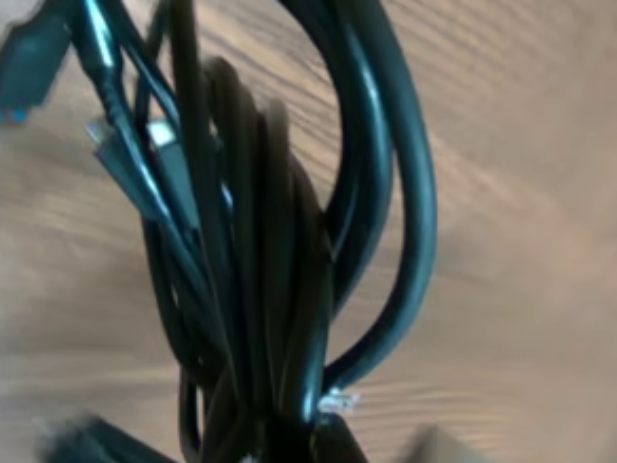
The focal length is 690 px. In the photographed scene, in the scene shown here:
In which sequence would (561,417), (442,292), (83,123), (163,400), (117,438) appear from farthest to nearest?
(561,417) > (442,292) > (163,400) > (83,123) > (117,438)

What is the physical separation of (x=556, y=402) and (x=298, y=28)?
51.7cm

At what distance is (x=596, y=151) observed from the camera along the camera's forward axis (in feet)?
1.714

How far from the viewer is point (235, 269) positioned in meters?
0.092

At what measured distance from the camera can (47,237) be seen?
0.921ft

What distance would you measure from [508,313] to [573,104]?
17.1 centimetres

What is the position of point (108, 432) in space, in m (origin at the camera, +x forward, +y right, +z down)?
(0.214, -0.062, 0.062)

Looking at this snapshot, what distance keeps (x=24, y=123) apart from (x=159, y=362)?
0.480 ft

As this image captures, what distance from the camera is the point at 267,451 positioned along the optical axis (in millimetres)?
81

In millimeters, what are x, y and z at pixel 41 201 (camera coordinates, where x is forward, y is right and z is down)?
(272, -106, -12)

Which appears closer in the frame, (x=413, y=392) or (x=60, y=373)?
(x=60, y=373)

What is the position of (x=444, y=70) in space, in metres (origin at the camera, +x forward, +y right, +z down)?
(0.382, 0.076, -0.090)

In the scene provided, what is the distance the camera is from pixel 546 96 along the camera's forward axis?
1.481 feet

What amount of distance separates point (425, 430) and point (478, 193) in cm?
20.2

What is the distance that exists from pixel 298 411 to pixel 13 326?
0.238m

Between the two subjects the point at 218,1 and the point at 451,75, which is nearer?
the point at 218,1

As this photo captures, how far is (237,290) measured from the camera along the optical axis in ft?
0.300

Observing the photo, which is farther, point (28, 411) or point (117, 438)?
point (28, 411)

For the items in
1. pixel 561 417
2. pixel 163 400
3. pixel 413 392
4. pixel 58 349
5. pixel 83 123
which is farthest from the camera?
pixel 561 417

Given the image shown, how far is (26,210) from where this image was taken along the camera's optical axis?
27.0 cm

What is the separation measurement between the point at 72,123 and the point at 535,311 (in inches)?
16.88

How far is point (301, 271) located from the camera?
0.091 meters

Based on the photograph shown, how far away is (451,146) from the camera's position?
1.357 feet
